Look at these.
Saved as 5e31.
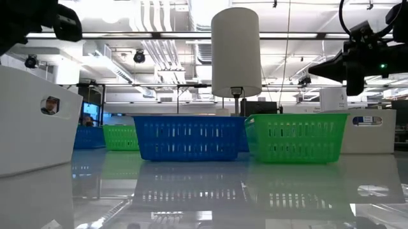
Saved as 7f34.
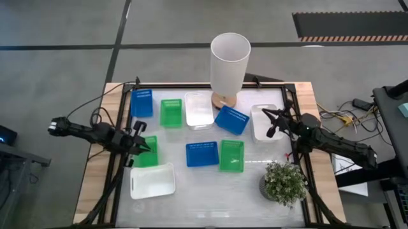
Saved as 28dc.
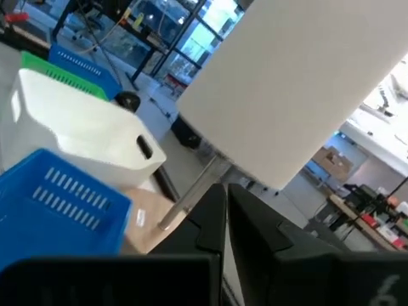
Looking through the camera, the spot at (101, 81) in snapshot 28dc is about 71 cm away.
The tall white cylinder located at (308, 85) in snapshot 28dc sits 24 cm from the camera.
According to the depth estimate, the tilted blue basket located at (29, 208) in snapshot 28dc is 28 cm from the camera.
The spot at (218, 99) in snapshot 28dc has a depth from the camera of 26 cm.
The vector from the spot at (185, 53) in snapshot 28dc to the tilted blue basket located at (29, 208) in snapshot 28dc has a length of 480 cm.
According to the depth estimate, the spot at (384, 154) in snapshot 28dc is 376 cm from the camera.
